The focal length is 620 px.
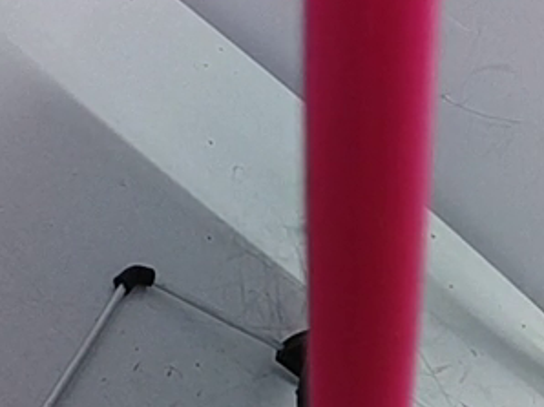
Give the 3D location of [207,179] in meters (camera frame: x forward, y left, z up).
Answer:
(0.474, 0.049, 0.018)

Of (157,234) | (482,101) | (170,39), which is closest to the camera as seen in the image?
(157,234)

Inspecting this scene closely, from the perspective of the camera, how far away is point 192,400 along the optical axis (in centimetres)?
30.2

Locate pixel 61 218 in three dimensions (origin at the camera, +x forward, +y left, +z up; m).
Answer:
(0.345, 0.121, -0.007)

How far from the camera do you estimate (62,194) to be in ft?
1.18

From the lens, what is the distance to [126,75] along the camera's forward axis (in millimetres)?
522

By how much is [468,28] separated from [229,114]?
1.001 feet

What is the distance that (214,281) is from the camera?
15.22 inches

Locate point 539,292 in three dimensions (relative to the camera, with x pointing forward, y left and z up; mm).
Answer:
(740, -342, -113)

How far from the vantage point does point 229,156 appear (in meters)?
0.52

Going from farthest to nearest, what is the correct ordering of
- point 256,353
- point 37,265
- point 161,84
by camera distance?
point 161,84 > point 256,353 > point 37,265

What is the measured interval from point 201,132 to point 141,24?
0.587ft

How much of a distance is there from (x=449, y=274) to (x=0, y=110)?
1.489ft

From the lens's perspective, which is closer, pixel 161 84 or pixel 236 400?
pixel 236 400

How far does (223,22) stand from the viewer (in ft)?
2.54

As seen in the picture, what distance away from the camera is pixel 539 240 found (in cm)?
72.0

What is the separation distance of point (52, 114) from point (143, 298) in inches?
6.31

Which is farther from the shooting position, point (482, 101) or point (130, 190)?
point (482, 101)

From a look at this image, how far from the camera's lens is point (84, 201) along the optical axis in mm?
368

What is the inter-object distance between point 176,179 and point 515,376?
1.178 ft

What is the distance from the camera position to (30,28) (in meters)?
0.48

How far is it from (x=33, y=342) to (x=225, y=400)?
0.344 ft

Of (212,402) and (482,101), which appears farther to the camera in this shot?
(482,101)
